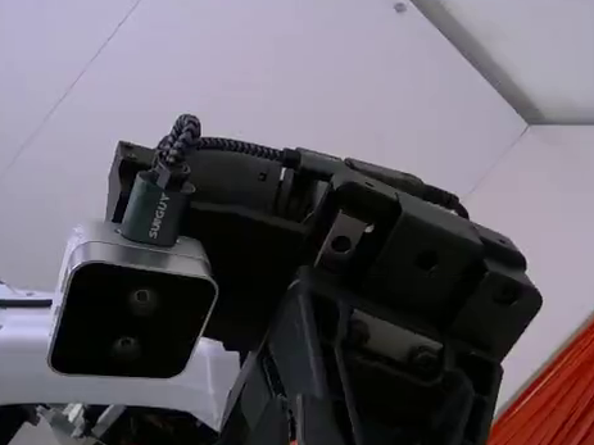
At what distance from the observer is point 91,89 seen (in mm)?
774

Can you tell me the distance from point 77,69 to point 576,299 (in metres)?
0.742

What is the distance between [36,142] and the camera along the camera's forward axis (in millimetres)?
777

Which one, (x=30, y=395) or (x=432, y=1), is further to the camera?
(x=432, y=1)

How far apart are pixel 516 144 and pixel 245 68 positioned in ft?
1.566

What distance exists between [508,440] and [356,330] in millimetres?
413

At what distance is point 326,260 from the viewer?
155mm

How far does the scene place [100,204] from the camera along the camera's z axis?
0.807m

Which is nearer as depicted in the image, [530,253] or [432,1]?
[530,253]

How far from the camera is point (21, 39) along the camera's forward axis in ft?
2.451

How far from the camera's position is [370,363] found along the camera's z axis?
0.448 feet

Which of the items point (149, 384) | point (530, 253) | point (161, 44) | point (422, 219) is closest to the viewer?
point (422, 219)

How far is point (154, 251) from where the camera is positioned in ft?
0.469

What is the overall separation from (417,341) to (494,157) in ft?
2.663

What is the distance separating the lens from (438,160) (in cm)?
86.5

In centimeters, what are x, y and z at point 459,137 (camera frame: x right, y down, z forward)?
(27.8, -14.4, 86.4)

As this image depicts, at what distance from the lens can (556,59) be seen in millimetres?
713

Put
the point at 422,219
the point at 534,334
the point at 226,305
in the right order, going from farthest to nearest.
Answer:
the point at 534,334
the point at 226,305
the point at 422,219

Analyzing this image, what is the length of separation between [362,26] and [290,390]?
77.7 centimetres

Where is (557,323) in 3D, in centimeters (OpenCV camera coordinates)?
(27.4, 10.7, 52.4)

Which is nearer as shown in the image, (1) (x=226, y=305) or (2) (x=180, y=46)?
(1) (x=226, y=305)

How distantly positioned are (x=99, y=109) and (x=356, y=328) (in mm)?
746

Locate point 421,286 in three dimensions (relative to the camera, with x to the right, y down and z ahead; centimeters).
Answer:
(3.7, 1.9, 15.0)
